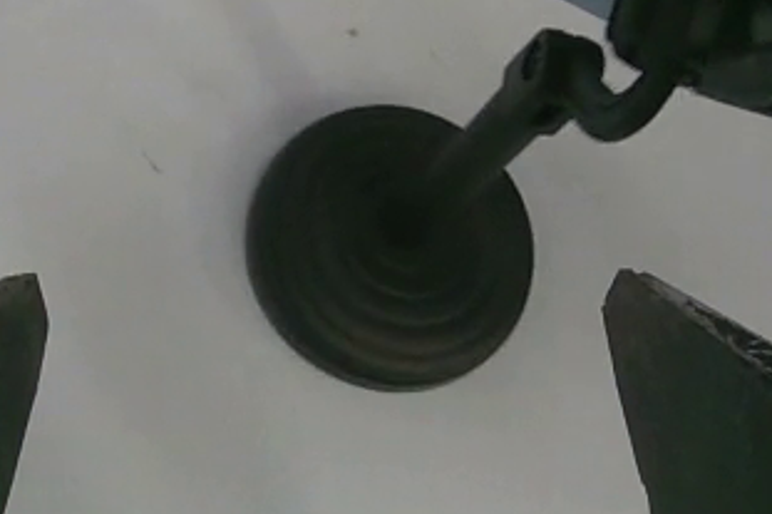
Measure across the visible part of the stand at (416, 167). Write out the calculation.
Actual size ≈ 9.3 cm
Edge pixels: (336, 114), (532, 246)
Apparent size = sqrt((532 - 336)^2 + (246 - 114)^2) = 236 px
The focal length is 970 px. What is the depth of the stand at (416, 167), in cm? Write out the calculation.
Distance from the camera = focal length * actual size / apparent size = 970 * 9.3 / 236 = 38.2 cm
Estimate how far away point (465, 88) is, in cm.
41.9
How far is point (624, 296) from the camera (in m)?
0.143
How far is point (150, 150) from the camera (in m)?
0.372
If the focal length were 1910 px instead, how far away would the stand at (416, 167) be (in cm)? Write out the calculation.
Distance from the camera = focal length * actual size / apparent size = 1910 * 9.3 / 236 = 75.3 cm
